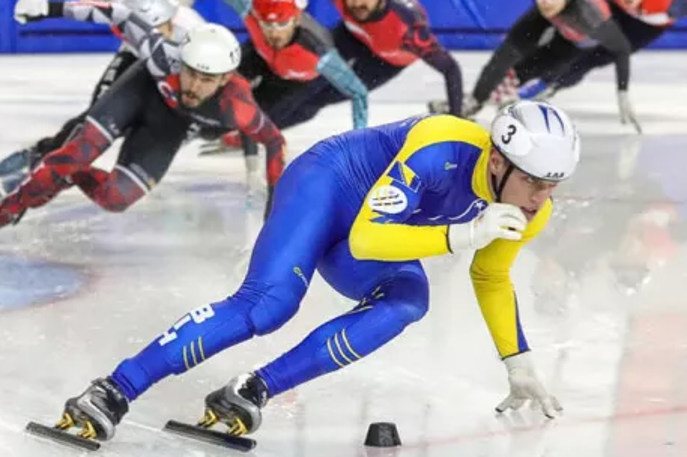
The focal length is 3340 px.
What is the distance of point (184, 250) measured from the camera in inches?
515

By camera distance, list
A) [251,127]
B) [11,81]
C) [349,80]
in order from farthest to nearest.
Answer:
1. [11,81]
2. [349,80]
3. [251,127]

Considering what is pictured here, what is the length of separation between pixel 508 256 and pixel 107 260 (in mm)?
4623

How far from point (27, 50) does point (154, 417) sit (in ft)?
68.4

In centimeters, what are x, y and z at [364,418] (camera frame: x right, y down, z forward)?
(5, 48, 836)

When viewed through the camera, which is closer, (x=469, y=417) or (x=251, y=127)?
(x=469, y=417)

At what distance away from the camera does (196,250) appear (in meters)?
13.1

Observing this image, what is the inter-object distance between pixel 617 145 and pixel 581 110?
3.61 metres

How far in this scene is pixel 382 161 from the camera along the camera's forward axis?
8264 millimetres

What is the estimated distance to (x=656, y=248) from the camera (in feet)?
43.8

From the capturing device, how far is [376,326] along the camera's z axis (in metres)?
7.66

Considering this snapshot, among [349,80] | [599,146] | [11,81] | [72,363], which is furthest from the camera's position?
[11,81]

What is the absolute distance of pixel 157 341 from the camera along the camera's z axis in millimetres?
7649

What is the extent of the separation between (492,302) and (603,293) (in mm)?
3461

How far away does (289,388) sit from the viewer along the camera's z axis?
782cm

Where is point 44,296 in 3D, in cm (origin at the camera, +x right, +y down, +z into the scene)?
(-101, 23, 1123)

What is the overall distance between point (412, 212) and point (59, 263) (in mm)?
4871

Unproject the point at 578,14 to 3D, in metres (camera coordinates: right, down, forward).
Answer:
(1.42, -1.30, 20.20)

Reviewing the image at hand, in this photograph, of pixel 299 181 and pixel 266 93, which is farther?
pixel 266 93

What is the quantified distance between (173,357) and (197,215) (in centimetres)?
720

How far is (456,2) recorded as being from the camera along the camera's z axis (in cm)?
3000

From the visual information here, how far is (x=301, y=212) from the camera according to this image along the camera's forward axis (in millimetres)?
7985

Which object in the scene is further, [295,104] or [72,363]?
[295,104]
